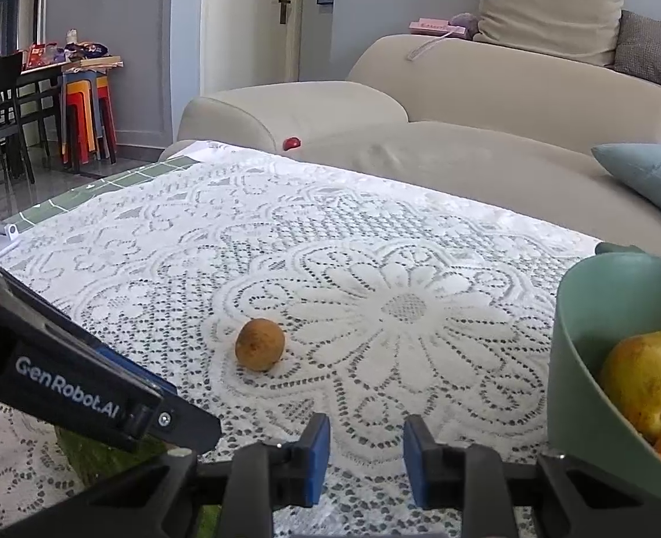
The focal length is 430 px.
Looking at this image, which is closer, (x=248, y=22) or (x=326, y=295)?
(x=326, y=295)

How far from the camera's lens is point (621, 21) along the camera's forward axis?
0.931 meters

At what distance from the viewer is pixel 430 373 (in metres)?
0.234

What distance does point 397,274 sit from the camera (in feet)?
1.105

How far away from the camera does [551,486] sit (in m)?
0.067

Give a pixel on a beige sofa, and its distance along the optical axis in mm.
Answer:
(491,103), 1117 mm

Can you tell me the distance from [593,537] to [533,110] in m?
1.229

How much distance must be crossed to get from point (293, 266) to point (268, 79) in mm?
2828

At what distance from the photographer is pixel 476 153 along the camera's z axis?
28.12 inches

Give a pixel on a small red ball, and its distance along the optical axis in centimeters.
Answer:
(291,143), 83.9 centimeters

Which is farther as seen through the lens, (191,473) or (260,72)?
(260,72)

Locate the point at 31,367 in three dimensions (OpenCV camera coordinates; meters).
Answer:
(-0.068, 0.019, 0.079)

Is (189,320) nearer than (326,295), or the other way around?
(189,320)

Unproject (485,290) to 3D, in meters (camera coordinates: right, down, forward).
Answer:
(0.119, 0.015, 0.320)

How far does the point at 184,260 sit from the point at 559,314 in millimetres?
293

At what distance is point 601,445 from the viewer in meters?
0.103

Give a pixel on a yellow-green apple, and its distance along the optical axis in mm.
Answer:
[656,383], 149 mm

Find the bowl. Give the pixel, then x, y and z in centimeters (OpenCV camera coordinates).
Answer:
[577, 370], at (7.6, 3.0, 11.7)

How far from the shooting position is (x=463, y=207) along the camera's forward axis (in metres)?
0.490

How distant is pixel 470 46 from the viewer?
1.155 metres

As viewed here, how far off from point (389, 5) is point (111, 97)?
193.3 cm
